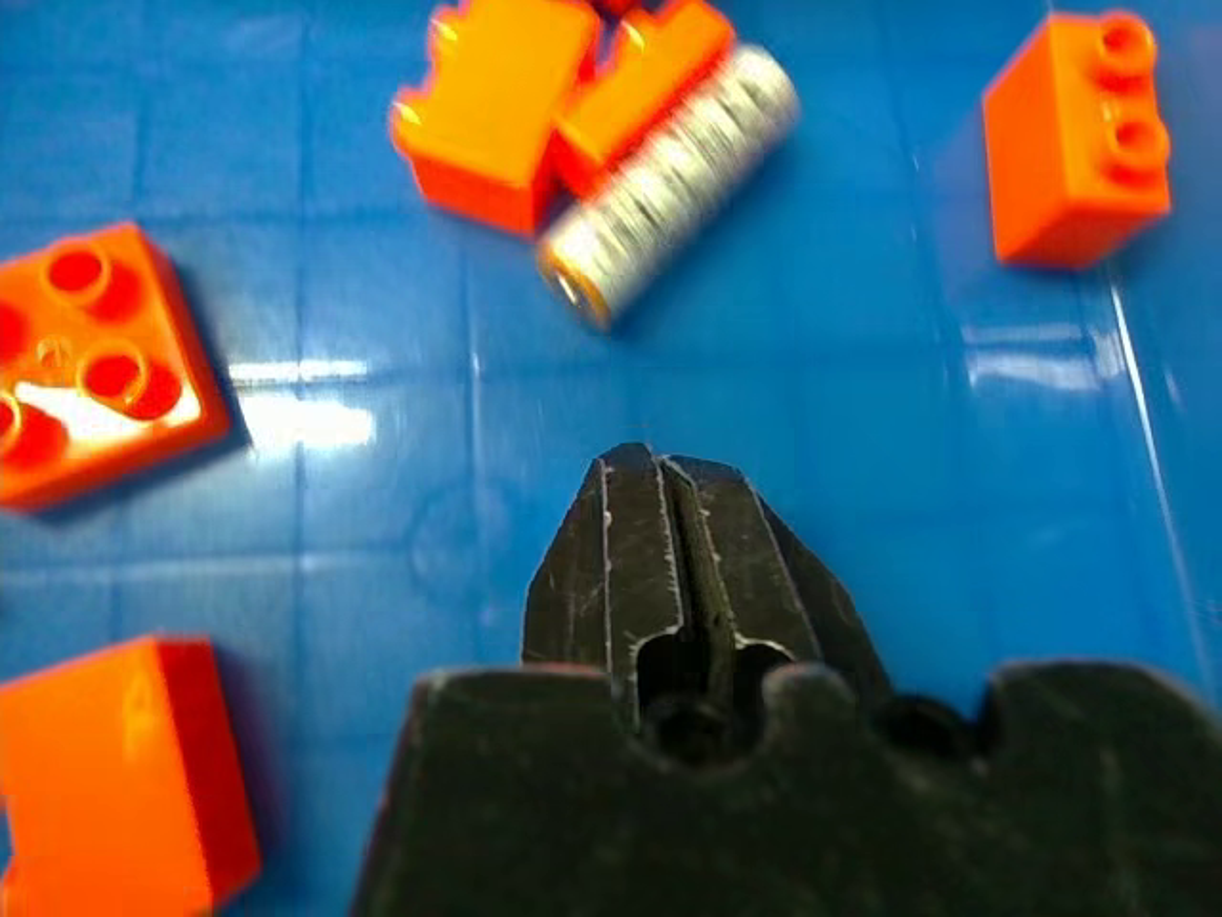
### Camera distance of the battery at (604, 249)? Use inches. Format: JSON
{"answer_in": 4.2}

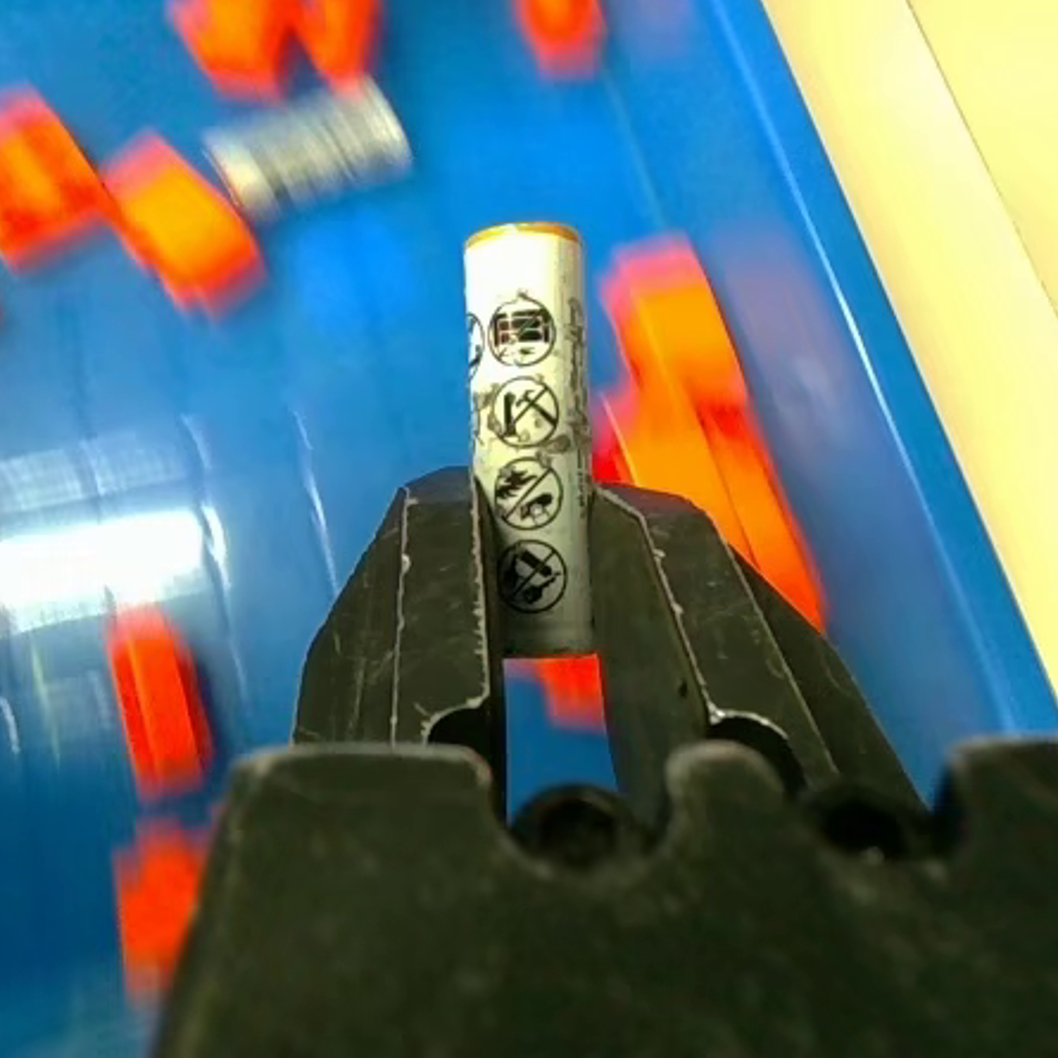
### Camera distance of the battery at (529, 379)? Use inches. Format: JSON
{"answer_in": 4.2}

